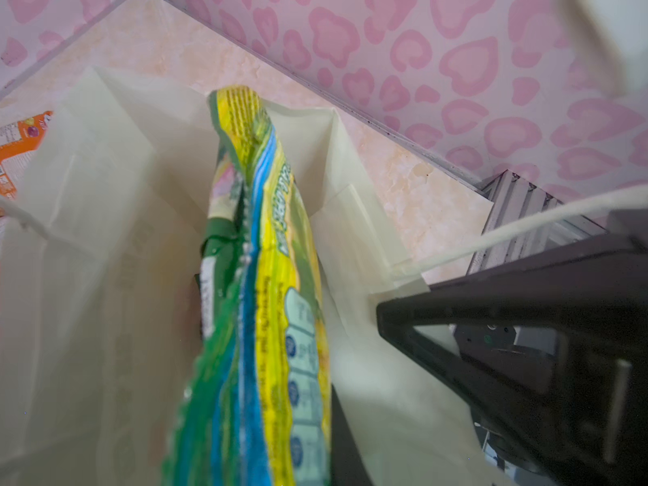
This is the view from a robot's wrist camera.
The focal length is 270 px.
Is the spot at pixel (521, 39) nearer to the camera than the spot at pixel (455, 158), or the other way round?
the spot at pixel (521, 39)
What depth does the camera see the spot at pixel (376, 199) at?
0.116 m
Estimate how far from the lens the spot at pixel (430, 201) is.
0.438 m
Which object has the greater depth, the spot at pixel (512, 39) or the spot at pixel (494, 308)?
the spot at pixel (512, 39)
distance camera the spot at pixel (29, 135)
0.323 m
How far is the spot at pixel (376, 199) to the spot at pixel (455, 158)?
0.463 m
